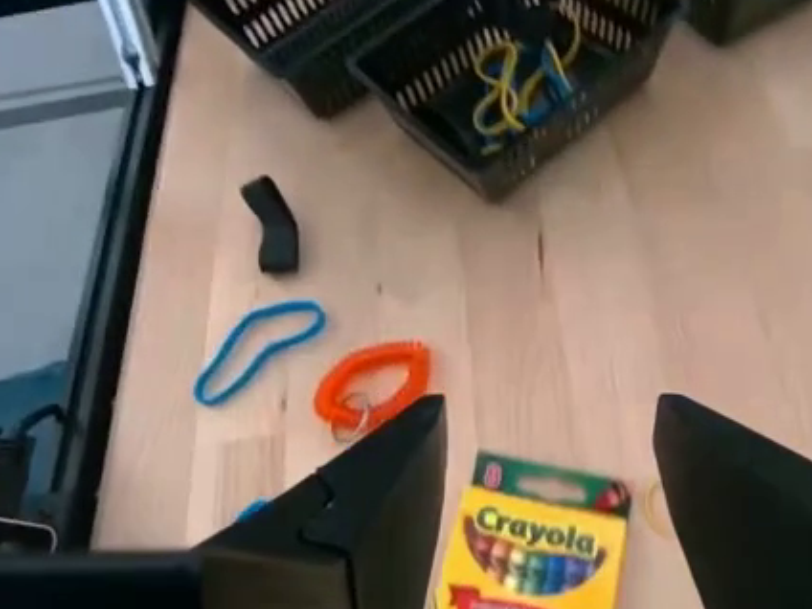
Vertical direction in the photo, the black clip at pixel <274, 225> to the orange coil at pixel <370, 382>: down.
Since the orange coil at pixel <370, 382> won't move, the yellow-green crayon box at pixel <533, 569> must go to the left in the image to meet it.
In this shot, the vertical image direction of the yellow-green crayon box at pixel <533, 569> with respect to the black clip at pixel <274, 225> is down.
